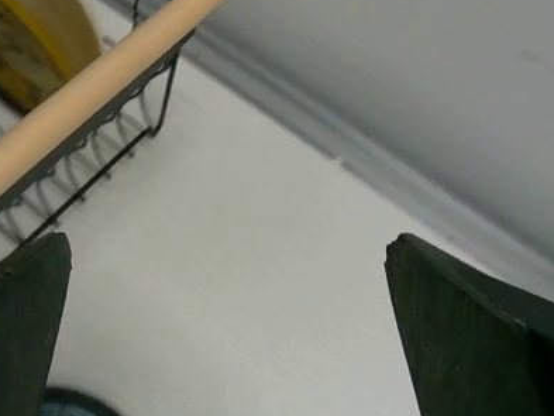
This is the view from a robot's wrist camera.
**Question:** nearer the camera? the spot at (169, 361) or the spot at (465, 129)
Use a full sentence.
**Answer:** Between the spot at (169, 361) and the spot at (465, 129), the one closer to the camera is the spot at (169, 361).

**Question:** nearer the camera? the spot at (17, 16) or the spot at (141, 264)
Use a full sentence.
**Answer:** Between the spot at (17, 16) and the spot at (141, 264), the one closer to the camera is the spot at (17, 16).

**Question:** nearer the camera? the spot at (475, 329) or the spot at (200, 264)
Use a full sentence.
**Answer:** Between the spot at (475, 329) and the spot at (200, 264), the one closer to the camera is the spot at (475, 329).

**Question:** From this vantage point, how far off is the spot at (339, 298)? Report lengths in metres. Use a full sentence.
**Answer:** The range from the camera to the spot at (339, 298) is 0.448 metres.

**Question:** Give an estimate of the distance between the spot at (339, 298) and the spot at (200, 264). Report lengths in metres. Use a full sentence.
**Answer:** The spot at (339, 298) and the spot at (200, 264) are 0.112 metres apart.

